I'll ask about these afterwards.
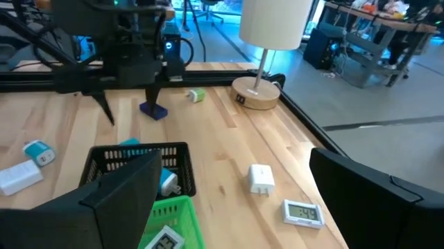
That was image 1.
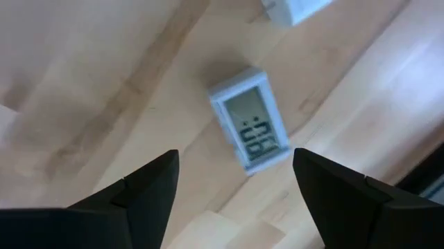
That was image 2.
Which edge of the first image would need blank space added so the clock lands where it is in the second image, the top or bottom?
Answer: bottom
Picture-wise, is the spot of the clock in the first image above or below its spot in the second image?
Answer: below
